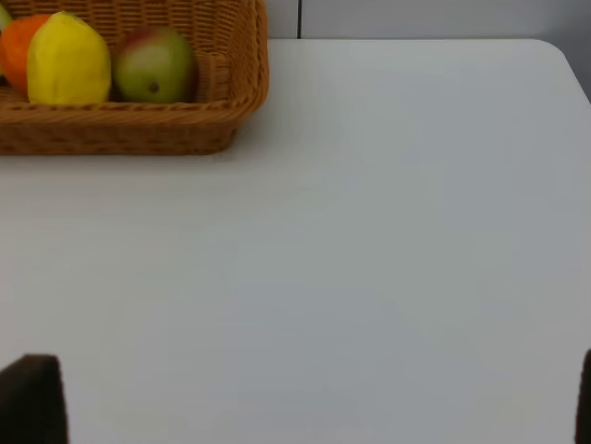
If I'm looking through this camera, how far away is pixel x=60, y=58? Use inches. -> Looks like 20.2 inches.
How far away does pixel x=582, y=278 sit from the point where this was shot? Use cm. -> It's roughly 47.5 centimeters from the lens.
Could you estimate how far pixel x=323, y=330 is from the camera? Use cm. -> Approximately 43.9 centimeters.
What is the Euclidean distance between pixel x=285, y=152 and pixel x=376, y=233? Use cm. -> 11.6 centimeters
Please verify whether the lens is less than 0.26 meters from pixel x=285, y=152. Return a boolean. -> false
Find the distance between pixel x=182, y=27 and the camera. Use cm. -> It's roughly 64.4 centimeters from the lens.
